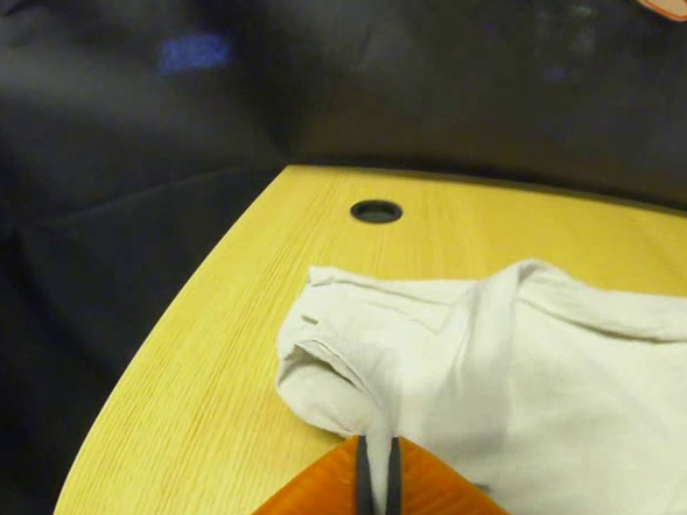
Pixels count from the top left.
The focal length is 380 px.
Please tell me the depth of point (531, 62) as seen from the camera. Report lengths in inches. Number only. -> 12.4
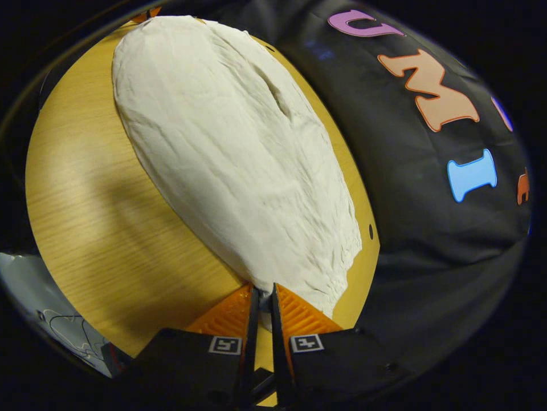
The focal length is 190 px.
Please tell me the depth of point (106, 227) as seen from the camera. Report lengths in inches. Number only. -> 2.7
